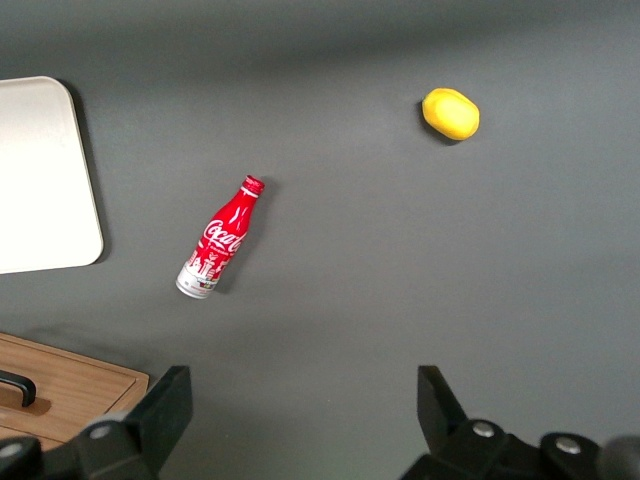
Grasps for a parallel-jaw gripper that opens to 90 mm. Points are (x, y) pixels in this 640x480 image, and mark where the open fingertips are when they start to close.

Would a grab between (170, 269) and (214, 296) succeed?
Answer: No

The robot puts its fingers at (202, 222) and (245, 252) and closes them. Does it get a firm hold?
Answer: Yes

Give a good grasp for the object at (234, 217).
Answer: [[203, 222], [247, 248]]

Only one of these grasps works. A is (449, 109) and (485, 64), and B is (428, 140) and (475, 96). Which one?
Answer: B

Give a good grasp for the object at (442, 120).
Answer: [[432, 137], [464, 92]]

